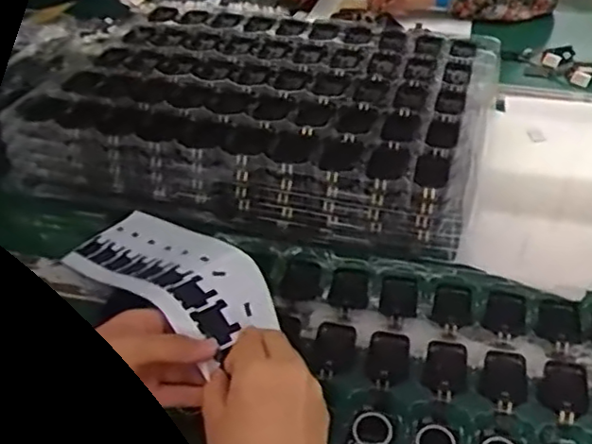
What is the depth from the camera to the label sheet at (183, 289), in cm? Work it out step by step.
Opposite edges: (108, 227), (278, 330)
Physical size parallel to the image plane ≈ 17.0 cm
Size in the image = √((278 − 108)² + (330 − 227)²) = 199 px
Focal length ≈ 630 px
Distance from the camera = focal length × physical size / size in the image = 630 × 17.0 / 199 = 53.8 cm
